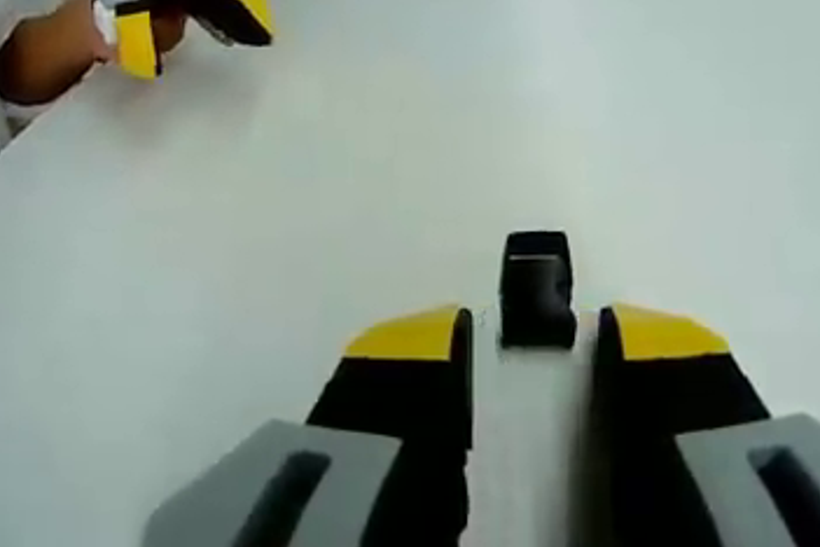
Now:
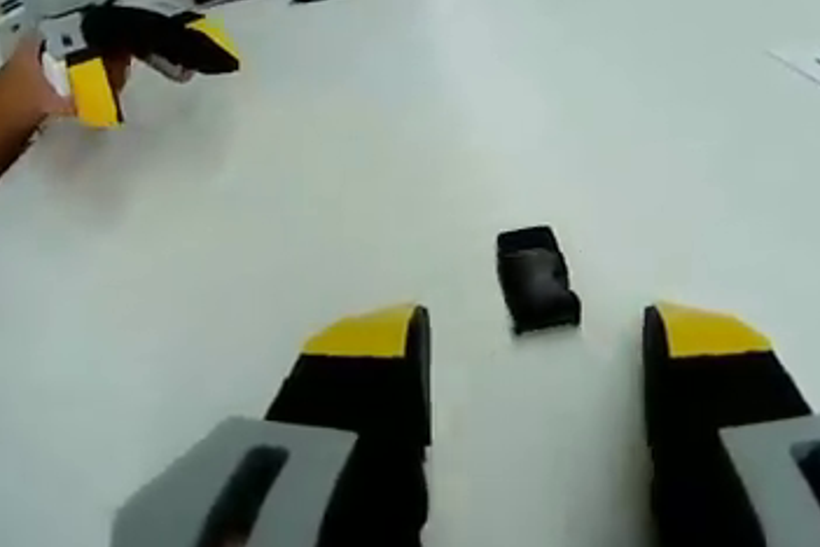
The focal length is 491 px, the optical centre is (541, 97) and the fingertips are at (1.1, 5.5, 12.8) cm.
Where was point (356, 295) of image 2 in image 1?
[387, 280]
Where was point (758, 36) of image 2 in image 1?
out of view
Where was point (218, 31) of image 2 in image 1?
[259, 3]
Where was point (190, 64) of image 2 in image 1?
[230, 32]
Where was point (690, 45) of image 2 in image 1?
[756, 49]
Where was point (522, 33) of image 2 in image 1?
[585, 17]
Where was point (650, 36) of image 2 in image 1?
[716, 34]
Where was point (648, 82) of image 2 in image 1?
[706, 84]
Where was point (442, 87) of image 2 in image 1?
[494, 65]
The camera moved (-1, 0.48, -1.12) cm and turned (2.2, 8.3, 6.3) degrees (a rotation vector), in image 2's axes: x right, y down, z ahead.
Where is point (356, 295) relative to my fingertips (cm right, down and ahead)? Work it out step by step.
Same point in image 1: (387, 280)
Lens distortion: too large to triangulate
Depth ≈ 14.4 cm
Right of the camera ≈ -6.1 cm
Down from the camera ≈ 6.5 cm
Offset = (right, down, depth) − fingertips = (-6.1, 6.5, 14.4) − (1.1, 5.5, 12.8) = (-7.2, 1.0, 1.6) cm
Would the fingertips close on that exact spot? no
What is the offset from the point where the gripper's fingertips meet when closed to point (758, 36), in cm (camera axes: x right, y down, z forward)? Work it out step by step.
Same point in image 1: out of view, so can't triangulate
Depth ≈ 32.9 cm
Right of the camera ≈ 15.7 cm
Down from the camera ≈ -4.4 cm
Offset = (right, down, depth) − fingertips = (15.7, -4.4, 32.9) − (1.1, 5.5, 12.8) = (14.6, -9.9, 20.1) cm
Would the fingertips close on that exact spot? no
